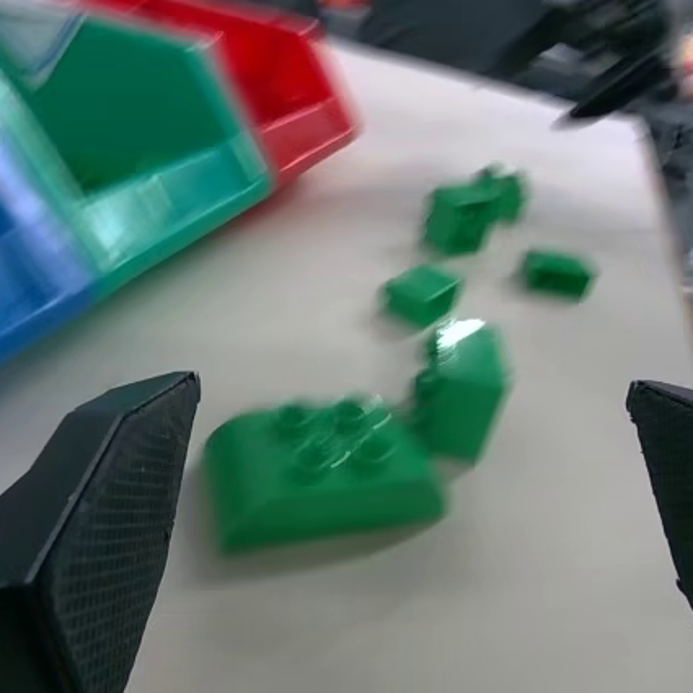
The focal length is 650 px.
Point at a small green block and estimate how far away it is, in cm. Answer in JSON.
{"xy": [419, 297], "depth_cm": 25.8}
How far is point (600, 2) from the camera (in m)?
0.354
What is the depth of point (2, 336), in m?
0.154
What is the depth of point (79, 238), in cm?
18.5
